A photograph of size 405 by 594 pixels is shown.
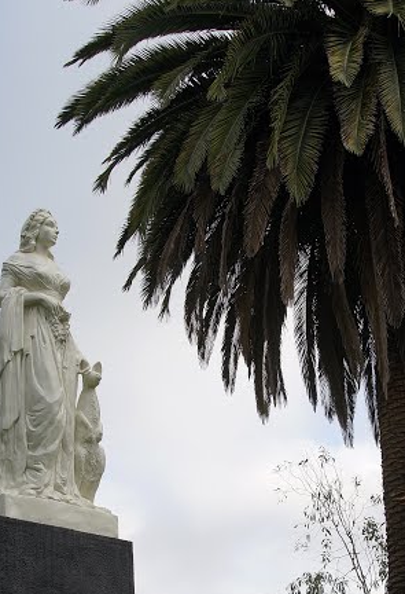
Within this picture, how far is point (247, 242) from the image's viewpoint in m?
14.8

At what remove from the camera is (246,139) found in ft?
51.4

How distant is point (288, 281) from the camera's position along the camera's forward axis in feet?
51.4

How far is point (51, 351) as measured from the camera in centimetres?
953

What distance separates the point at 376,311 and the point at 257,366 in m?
2.75

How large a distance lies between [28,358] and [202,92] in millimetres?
7810

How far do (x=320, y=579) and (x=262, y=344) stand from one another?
964 cm

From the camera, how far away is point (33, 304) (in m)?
9.65

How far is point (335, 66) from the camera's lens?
13.8 meters

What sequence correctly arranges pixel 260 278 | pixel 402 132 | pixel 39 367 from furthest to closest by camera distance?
pixel 260 278, pixel 402 132, pixel 39 367

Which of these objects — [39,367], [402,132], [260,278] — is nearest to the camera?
[39,367]

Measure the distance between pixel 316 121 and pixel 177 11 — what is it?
7.47 feet

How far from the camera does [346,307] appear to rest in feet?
50.4

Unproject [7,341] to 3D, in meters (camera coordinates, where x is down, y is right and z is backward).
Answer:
(0.32, -1.40, -9.45)

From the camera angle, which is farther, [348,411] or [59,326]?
[348,411]

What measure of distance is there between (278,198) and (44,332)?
6.85 meters

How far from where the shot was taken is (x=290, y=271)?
1554cm

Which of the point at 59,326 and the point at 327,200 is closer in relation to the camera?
the point at 59,326

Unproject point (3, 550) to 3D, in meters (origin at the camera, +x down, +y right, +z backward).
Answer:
(1.61, -1.27, -8.32)

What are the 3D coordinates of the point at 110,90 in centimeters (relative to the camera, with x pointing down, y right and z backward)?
(-253, -113, -1647)

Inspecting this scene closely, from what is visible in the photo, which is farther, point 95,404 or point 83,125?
point 83,125

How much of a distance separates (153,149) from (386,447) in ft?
15.3

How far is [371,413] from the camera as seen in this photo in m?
18.4
